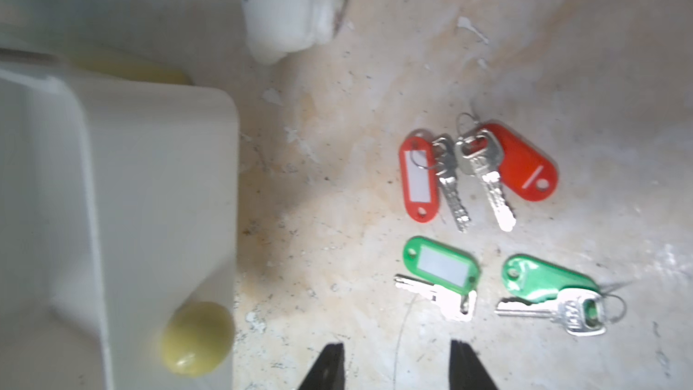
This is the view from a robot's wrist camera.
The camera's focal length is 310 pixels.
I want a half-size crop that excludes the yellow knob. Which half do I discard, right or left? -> left
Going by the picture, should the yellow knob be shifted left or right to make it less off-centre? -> right
